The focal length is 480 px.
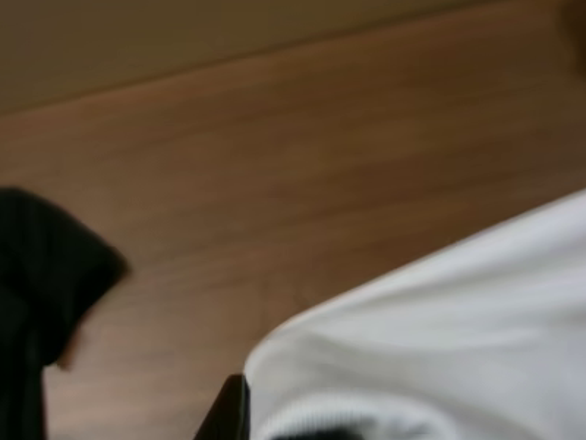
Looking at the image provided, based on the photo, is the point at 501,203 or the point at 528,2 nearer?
the point at 501,203

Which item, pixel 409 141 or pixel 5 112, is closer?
pixel 409 141

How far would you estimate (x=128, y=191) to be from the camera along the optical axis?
49.4 cm

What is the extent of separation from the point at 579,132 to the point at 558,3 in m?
0.180

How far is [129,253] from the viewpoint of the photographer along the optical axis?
460 mm

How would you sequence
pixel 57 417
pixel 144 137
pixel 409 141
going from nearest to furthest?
pixel 57 417 < pixel 409 141 < pixel 144 137

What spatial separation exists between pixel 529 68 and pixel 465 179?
0.519 feet

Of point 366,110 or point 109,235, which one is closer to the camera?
point 109,235

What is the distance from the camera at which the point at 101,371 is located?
0.408 m

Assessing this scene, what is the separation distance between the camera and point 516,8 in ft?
1.817

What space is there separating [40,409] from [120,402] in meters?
0.073

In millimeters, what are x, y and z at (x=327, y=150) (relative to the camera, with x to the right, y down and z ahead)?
(34, -71, 491)

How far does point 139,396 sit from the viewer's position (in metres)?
0.395

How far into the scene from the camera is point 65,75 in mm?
531

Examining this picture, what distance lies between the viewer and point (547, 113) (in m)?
0.485

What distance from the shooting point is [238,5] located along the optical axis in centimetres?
49.7

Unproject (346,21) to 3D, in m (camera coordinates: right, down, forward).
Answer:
(0.060, -0.225, 0.545)

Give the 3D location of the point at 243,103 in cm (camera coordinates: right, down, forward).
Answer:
(-5.5, -13.0, 53.2)

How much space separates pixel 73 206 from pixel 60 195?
23mm

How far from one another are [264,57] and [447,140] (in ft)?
0.757

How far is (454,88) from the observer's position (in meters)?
0.511

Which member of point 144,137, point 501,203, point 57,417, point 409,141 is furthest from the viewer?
point 144,137

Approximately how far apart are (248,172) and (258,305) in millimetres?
143
